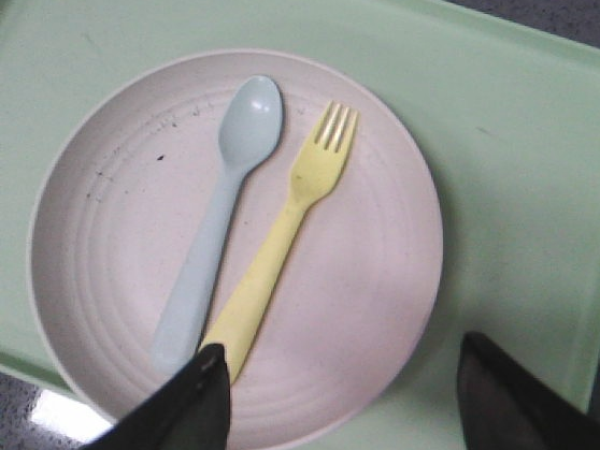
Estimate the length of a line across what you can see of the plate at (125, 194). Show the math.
Real size: about 19.6 cm
Edge pixels: (44, 185), (431, 310)
Size in pixels = sqrt((431 - 44)^2 + (310 - 185)^2) = 407 px
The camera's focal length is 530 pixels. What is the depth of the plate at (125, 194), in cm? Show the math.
Distance = focal length * real size / size in pixels = 530 * 19.6 / 407 = 25.5 cm
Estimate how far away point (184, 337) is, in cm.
25.8
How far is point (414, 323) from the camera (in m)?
0.246
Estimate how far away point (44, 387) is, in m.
0.259
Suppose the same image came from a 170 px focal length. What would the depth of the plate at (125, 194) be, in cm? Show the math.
Distance = focal length * real size / size in pixels = 170 * 19.6 / 407 = 8.2 cm
